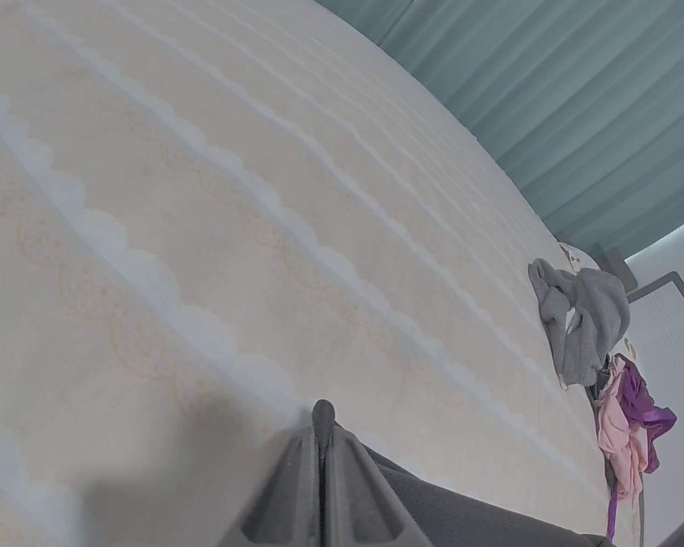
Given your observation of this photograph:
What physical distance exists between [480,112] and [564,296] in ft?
3.876

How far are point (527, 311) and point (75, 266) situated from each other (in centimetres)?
41.0

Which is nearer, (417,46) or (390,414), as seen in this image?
(390,414)

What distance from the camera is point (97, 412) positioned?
0.060m

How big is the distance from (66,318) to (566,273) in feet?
2.062

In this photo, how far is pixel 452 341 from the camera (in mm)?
185

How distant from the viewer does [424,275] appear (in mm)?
202

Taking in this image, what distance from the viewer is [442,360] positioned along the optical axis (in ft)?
0.552

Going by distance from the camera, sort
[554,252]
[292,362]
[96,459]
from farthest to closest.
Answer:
[554,252]
[292,362]
[96,459]

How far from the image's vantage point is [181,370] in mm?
83

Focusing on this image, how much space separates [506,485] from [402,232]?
0.199 metres

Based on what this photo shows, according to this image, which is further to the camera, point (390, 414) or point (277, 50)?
point (277, 50)

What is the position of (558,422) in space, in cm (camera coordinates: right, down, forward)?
(24.6, 16.1, 24.7)

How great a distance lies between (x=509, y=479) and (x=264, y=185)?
25.3 centimetres

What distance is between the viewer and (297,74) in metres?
0.268

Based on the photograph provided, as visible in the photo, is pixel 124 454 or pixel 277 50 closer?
pixel 124 454

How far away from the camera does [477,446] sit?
0.149 meters

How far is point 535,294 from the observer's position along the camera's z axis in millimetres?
387

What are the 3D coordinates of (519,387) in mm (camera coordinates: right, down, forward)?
(161, 99, 218)

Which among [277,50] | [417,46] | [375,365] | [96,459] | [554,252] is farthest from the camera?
[417,46]

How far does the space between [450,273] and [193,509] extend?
0.227 metres

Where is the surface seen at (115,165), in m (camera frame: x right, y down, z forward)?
(-0.102, -0.051, 0.102)

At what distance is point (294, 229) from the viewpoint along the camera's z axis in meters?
0.148
